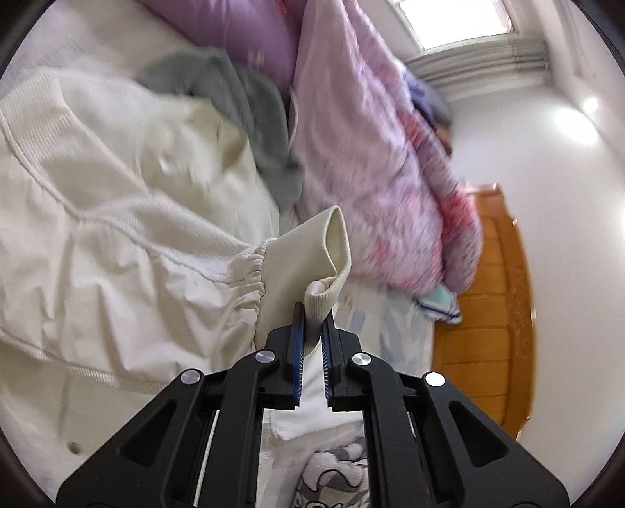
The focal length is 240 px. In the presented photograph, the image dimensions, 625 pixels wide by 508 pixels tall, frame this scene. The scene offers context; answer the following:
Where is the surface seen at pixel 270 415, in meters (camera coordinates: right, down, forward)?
(-0.056, 0.219, 0.264)

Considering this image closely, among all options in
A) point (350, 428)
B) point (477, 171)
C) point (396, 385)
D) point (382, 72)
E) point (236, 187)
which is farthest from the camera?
point (477, 171)

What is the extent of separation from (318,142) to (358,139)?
0.233 ft

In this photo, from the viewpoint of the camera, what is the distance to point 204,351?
0.726ft

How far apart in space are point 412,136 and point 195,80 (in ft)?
1.83

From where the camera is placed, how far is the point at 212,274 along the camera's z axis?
245 millimetres

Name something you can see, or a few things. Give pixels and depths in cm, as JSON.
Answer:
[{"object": "grey garment", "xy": [250, 106], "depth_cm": 27.6}, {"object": "large cream-white jacket", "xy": [117, 219], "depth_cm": 16.1}]

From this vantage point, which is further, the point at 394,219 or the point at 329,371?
the point at 394,219

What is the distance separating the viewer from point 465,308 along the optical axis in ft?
3.33

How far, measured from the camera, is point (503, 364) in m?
0.77

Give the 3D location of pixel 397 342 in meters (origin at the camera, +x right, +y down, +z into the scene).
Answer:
(0.269, 0.279, 0.679)

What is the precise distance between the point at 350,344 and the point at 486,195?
67.00 inches

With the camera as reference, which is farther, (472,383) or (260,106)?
(472,383)

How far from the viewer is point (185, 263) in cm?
22.5

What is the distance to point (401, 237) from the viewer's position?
46.9 cm

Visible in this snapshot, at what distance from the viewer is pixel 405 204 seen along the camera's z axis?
47.7 cm

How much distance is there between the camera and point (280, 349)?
8.9 cm

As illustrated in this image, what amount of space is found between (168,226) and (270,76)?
26.9 cm
